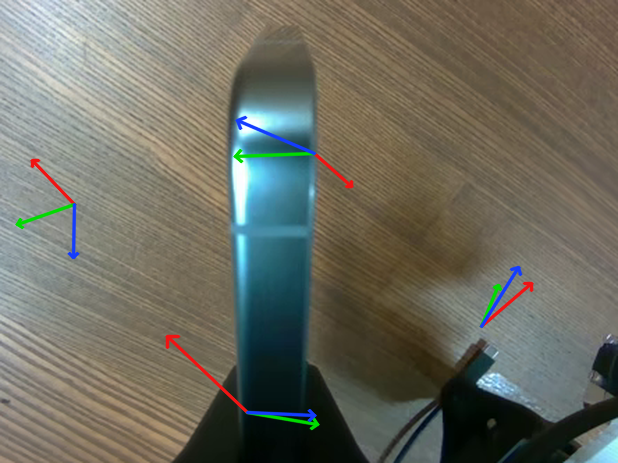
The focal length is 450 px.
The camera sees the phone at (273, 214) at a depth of 53 mm.
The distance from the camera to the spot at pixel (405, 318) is 300 mm.
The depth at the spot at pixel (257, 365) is 60 mm.
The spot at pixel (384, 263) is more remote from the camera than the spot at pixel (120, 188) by 43 mm.
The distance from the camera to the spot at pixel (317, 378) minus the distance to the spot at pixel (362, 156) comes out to -186 mm.
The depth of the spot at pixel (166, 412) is 282 mm.
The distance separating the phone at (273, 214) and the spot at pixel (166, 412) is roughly 272 mm.
